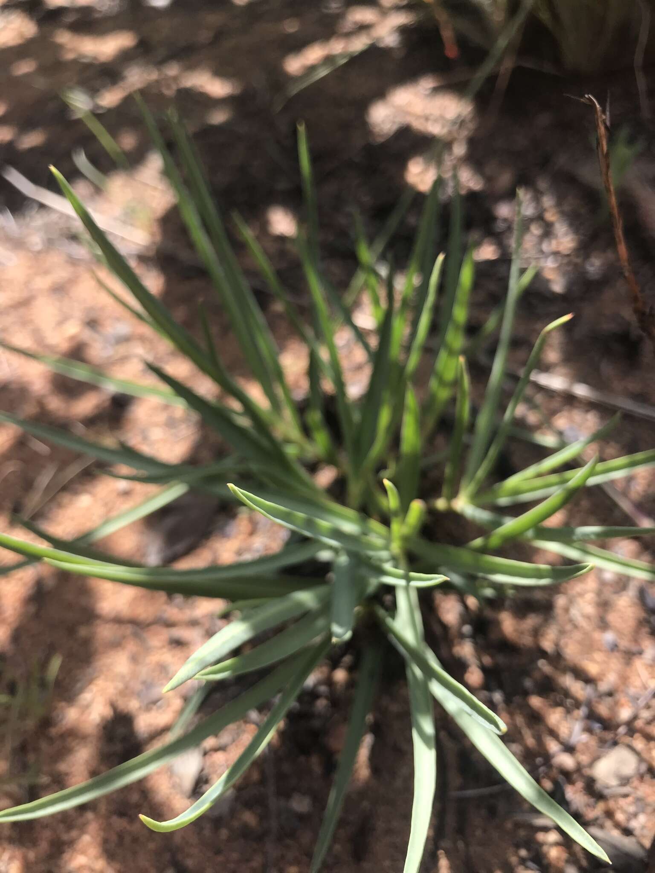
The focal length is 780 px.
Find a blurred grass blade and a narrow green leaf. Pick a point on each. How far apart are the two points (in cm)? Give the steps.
Blurred grass blade: pixel (231, 267), depth ≈ 30.4 cm
Narrow green leaf: pixel (217, 254), depth ≈ 30.2 cm
Gap across the image ≈ 0.7 cm
Depth gap = 30.4 - 30.2 = 0.2 cm
Distance = √(gap across the image² + depth gap²) = √(0.7² + 0.2²) = 0.7 cm
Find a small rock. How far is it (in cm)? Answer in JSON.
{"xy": [615, 767], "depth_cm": 28.0}
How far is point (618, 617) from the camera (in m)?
0.31
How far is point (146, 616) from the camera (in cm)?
33.8
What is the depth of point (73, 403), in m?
0.41
